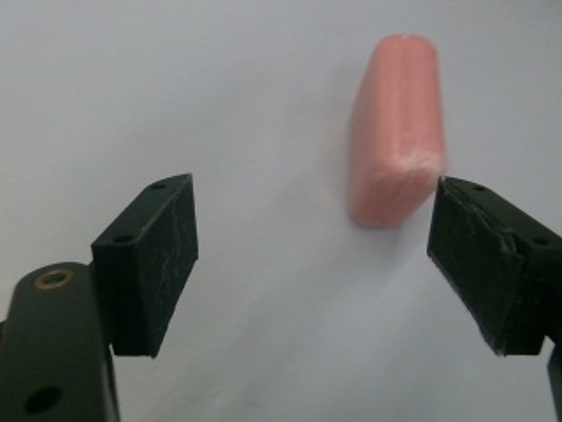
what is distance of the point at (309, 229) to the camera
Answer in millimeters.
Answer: 187
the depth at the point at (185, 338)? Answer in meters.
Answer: 0.163
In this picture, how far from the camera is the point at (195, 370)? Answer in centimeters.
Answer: 15.8
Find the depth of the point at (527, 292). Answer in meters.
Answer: 0.072
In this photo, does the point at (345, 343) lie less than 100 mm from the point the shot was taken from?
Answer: No
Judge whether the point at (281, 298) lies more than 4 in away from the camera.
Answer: Yes
